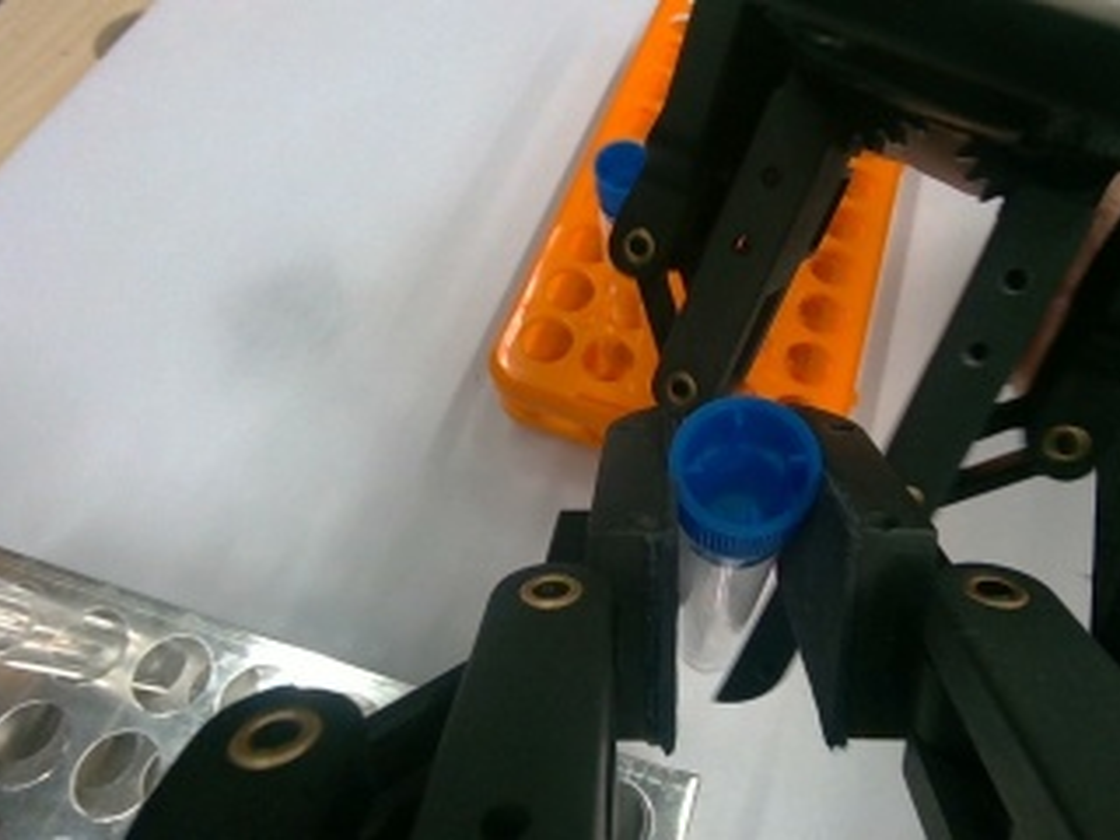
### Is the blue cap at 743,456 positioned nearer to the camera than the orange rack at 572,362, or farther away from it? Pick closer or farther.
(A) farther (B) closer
(B) closer

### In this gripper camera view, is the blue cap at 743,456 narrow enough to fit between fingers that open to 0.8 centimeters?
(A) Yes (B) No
(B) No

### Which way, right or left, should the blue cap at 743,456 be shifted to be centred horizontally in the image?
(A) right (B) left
(B) left

